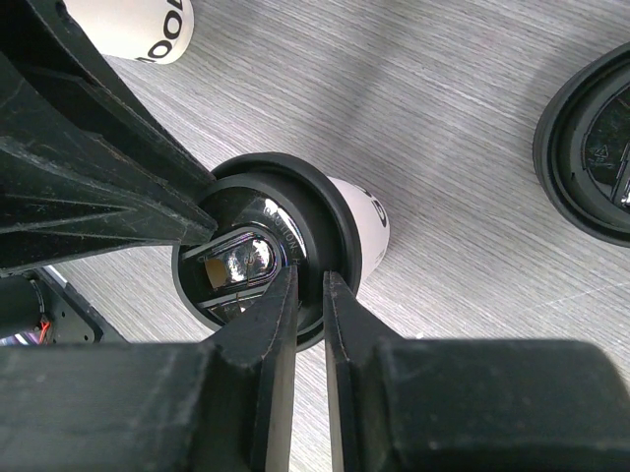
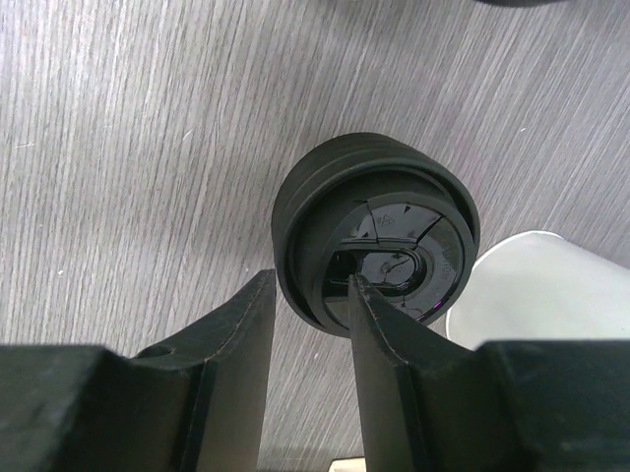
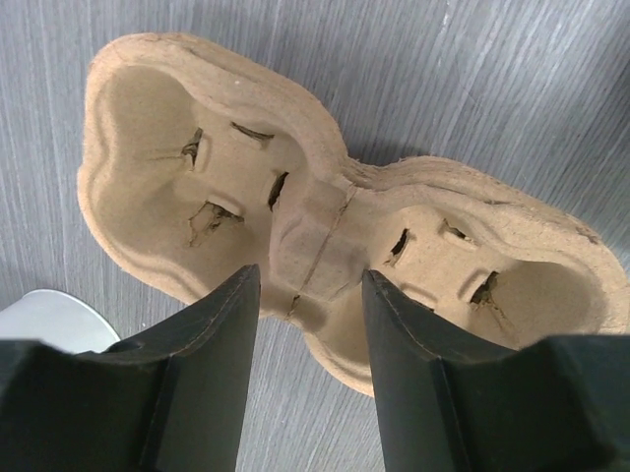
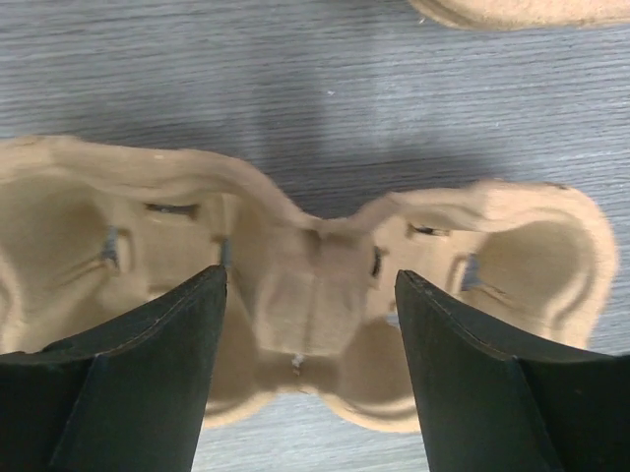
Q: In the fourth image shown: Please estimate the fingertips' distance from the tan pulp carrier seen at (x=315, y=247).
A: 1.1 inches from the fingertips.
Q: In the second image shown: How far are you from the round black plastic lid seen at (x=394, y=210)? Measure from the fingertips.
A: It measures 1.7 inches.
